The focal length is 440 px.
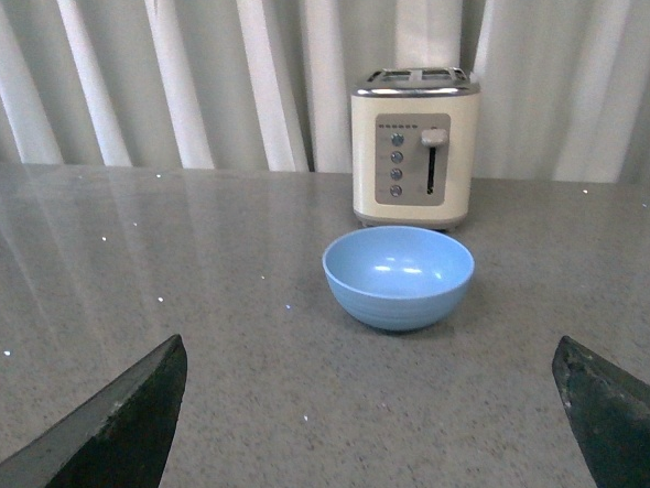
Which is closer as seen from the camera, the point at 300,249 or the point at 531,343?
the point at 531,343

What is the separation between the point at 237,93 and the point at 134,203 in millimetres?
284

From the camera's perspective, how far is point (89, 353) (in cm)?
38.7

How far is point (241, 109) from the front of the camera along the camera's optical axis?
0.859m

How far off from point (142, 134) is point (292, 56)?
0.378m

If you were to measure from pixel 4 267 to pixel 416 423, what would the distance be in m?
0.542

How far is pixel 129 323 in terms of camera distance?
1.397ft

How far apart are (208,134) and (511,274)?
0.648m

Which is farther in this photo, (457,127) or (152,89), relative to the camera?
(152,89)

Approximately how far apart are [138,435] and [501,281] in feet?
1.481

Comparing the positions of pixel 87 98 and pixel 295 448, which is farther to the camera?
pixel 87 98

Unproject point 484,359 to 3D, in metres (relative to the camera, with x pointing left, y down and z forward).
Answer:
(-0.131, 0.095, 0.357)

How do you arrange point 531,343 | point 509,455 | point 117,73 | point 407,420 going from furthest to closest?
point 117,73 > point 531,343 > point 407,420 > point 509,455

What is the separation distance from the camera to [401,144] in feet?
1.709

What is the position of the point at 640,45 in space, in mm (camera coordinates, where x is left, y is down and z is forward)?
(-446, -280, 626)

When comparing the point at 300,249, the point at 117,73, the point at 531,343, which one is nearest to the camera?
the point at 531,343

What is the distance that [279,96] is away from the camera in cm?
78.5

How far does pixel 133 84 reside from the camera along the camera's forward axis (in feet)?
2.889

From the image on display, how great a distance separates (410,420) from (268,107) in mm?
651

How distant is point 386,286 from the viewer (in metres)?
0.448

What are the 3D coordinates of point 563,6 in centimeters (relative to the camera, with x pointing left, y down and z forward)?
(-34.2, -34.1, 63.6)

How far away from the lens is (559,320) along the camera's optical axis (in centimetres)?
40.2

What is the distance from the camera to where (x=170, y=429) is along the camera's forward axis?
0.090 metres
